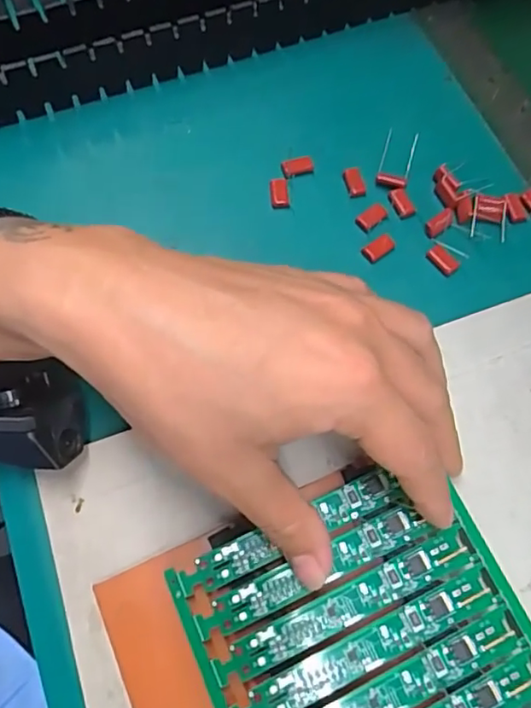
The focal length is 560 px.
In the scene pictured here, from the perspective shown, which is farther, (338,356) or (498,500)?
(498,500)

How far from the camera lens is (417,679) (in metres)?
0.209

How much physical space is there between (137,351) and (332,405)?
2.44 inches

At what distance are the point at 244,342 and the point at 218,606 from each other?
0.365 ft

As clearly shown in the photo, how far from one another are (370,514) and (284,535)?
44 mm

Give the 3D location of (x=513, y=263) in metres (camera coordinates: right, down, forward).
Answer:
(0.126, -0.046, 0.285)

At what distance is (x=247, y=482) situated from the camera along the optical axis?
0.188 m

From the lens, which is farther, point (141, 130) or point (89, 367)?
point (141, 130)

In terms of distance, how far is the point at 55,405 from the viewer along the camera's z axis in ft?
0.713

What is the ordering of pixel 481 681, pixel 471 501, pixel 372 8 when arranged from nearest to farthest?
pixel 481 681
pixel 471 501
pixel 372 8

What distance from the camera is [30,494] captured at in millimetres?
246

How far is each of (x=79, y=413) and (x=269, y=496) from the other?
0.090 m

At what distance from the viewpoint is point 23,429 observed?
209 mm

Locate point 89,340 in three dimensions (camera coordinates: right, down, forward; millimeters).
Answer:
(-53, -4, 169)

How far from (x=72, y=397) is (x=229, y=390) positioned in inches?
3.43

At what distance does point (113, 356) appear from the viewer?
0.168 m

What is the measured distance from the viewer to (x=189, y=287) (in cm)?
17.7

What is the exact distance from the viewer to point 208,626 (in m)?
0.214

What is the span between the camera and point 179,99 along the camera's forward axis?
1.071 feet

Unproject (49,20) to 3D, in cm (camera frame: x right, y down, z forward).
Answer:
(-11.8, -18.2, 30.7)

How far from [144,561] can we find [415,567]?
0.109 meters

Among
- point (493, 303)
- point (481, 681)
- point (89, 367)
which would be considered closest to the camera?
point (89, 367)

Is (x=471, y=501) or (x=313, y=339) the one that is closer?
(x=313, y=339)
